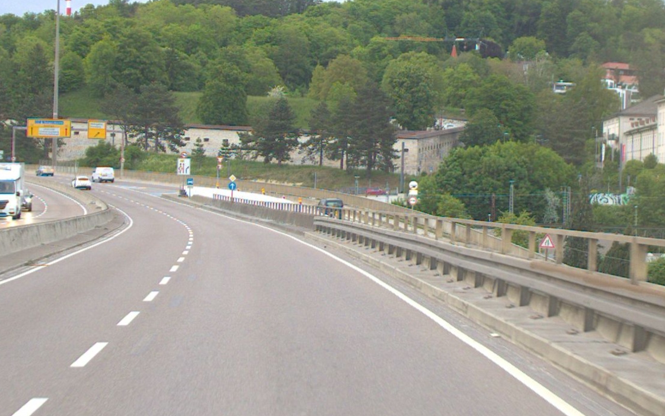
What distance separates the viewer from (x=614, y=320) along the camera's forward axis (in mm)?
20374

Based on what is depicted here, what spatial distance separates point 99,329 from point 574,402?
359 inches

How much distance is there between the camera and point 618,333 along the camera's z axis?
2006 centimetres

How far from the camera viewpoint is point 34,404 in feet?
49.0

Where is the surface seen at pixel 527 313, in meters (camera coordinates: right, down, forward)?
(2.21, 1.19, 23.55)

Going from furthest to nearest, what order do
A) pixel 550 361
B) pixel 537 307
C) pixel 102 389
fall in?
pixel 537 307
pixel 550 361
pixel 102 389

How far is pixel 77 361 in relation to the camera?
1867cm

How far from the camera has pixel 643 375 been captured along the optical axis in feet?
51.4

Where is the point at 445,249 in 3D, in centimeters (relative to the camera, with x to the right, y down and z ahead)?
(205, 74, 3754)

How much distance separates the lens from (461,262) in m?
35.1

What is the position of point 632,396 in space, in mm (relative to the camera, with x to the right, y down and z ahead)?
(2220, 1384, 15354)

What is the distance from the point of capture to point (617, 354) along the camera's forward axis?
17.7 metres

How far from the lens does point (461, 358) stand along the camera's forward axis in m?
19.5

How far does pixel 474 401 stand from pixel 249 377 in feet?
8.77

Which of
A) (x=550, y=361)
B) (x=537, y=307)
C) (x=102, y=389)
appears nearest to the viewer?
(x=102, y=389)

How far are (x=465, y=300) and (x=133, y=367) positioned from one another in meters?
11.5

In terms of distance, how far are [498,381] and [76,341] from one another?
5776 millimetres

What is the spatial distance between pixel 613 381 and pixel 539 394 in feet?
2.08

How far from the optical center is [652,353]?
1749 centimetres

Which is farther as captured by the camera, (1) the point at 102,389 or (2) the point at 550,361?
(2) the point at 550,361

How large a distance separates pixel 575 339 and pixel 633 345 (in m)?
1.00

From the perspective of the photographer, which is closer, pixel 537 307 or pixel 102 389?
pixel 102 389
